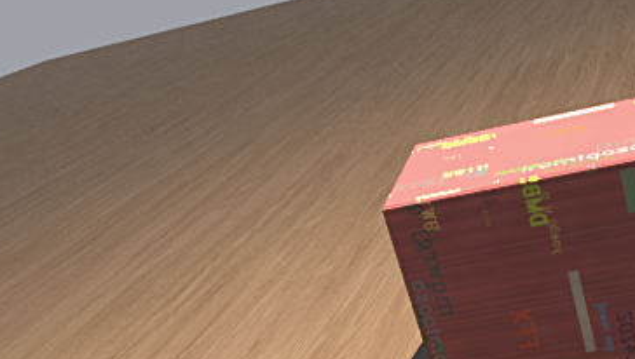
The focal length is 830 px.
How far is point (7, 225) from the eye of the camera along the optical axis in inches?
67.94

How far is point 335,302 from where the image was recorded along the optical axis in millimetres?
905

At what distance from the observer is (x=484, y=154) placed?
9.95 inches

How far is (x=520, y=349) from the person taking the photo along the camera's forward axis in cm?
24.0

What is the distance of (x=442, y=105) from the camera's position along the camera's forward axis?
5.218 ft
